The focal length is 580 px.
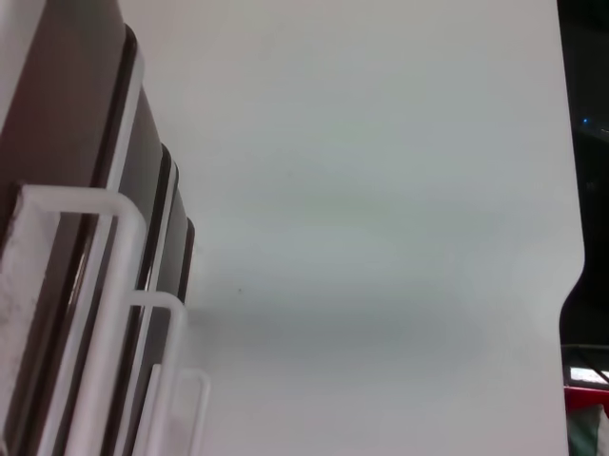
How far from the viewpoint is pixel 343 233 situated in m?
0.44

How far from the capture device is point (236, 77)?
0.50 meters

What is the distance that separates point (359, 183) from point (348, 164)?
19 millimetres

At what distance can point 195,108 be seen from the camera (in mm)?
480

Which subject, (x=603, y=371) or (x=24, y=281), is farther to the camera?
(x=603, y=371)

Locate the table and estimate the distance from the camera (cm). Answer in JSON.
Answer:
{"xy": [381, 237], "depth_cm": 44.5}

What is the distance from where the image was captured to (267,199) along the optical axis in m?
0.45

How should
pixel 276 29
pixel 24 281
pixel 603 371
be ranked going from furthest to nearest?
pixel 603 371
pixel 276 29
pixel 24 281

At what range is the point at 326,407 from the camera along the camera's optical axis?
39.2 centimetres

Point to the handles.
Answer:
(116, 285)

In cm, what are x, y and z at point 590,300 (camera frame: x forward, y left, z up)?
(126.2, -61.5, -14.2)

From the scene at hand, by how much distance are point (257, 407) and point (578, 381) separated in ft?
2.92

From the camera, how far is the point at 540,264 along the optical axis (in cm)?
44.7

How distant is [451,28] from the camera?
0.54m

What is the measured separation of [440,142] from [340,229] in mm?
121

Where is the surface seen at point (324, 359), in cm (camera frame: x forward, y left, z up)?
(40.4, -1.4, -8.7)

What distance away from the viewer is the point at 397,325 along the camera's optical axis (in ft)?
1.37

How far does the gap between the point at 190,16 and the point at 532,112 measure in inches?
12.18

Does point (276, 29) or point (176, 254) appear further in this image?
point (276, 29)
